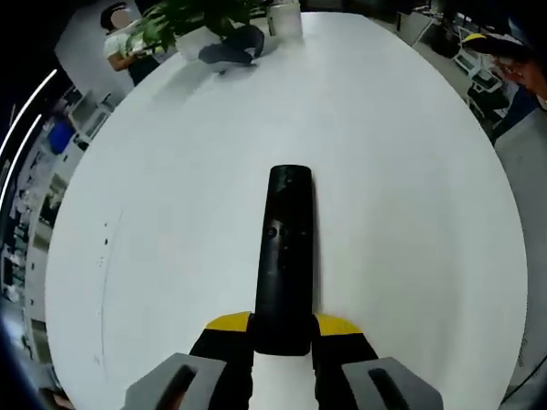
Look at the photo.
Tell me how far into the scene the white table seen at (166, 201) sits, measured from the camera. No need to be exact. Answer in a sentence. The white table seen at (166, 201) lies at roughly 21 centimetres from the camera.
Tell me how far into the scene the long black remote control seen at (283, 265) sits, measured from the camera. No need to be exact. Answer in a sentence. The long black remote control seen at (283, 265) lies at roughly 12 centimetres from the camera.
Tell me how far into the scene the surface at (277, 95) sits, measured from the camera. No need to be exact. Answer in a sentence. The surface at (277, 95) lies at roughly 25 centimetres from the camera.
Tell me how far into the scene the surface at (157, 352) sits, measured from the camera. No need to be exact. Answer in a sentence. The surface at (157, 352) lies at roughly 13 centimetres from the camera.
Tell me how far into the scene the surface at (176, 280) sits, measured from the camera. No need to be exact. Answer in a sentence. The surface at (176, 280) lies at roughly 16 centimetres from the camera.
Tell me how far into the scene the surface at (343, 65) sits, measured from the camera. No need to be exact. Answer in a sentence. The surface at (343, 65) lies at roughly 27 centimetres from the camera.
